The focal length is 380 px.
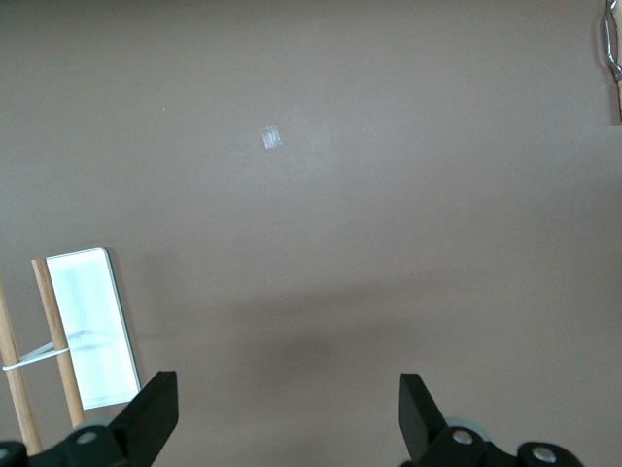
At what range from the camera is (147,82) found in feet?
1.77

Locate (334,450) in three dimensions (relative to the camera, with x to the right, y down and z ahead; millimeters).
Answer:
(32, 333, 585)

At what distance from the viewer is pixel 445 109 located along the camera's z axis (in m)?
0.54

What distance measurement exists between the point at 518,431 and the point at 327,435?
298 millimetres

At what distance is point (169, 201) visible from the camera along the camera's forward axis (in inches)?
21.78

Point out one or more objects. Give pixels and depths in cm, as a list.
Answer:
- white tray [92, 326]: 56.4 cm

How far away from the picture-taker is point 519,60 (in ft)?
1.75

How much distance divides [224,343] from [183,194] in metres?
0.23

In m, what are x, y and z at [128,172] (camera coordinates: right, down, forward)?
(-0.272, -0.095, 0.550)

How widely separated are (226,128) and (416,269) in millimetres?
345

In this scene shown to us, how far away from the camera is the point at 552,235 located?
1.823 ft

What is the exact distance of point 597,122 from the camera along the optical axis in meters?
0.54

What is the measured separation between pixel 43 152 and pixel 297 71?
1.283 ft

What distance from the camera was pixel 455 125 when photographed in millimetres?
543

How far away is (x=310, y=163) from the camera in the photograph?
1.798 feet
